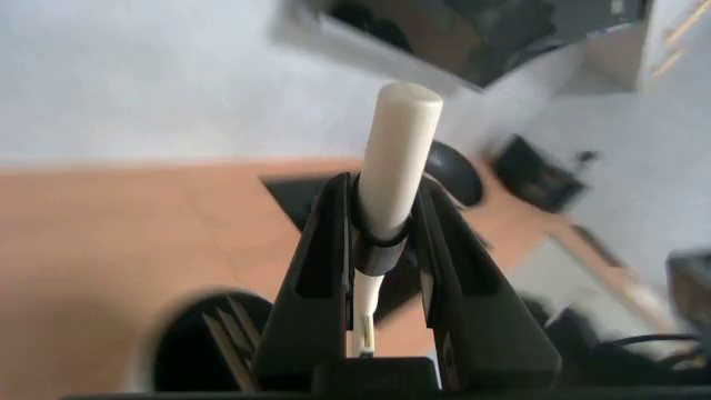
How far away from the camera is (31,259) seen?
0.450 meters

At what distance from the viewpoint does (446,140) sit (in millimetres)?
1337

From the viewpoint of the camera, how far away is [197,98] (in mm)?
663

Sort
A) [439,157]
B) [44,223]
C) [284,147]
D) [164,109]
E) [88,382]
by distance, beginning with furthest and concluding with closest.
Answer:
[439,157]
[284,147]
[164,109]
[44,223]
[88,382]

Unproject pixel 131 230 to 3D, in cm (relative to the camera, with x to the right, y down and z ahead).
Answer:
(-34.1, 4.3, 55.7)

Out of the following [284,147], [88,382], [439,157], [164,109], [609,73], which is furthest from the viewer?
[609,73]

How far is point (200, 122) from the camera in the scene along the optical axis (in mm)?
703

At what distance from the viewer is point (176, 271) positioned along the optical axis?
1.801 ft

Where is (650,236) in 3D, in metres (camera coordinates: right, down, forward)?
(1.174, 0.131, 1.408)

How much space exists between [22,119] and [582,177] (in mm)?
1781

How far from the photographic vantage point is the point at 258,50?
0.657 meters

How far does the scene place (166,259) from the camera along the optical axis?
55.3 cm

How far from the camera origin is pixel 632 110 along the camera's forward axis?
1420 millimetres

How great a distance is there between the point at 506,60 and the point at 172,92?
82.8 centimetres

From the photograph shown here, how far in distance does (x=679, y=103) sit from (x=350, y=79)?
1.328 m

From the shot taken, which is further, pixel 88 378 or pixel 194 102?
pixel 194 102

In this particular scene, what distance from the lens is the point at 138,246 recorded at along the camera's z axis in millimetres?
545

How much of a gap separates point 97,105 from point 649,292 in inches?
69.29

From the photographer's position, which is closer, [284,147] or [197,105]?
[197,105]

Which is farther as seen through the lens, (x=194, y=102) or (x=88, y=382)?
(x=194, y=102)

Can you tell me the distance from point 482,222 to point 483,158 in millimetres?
597

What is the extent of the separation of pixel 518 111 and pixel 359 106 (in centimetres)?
92.6

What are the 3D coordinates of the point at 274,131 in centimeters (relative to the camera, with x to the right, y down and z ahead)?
(-17.7, -16.3, 82.9)
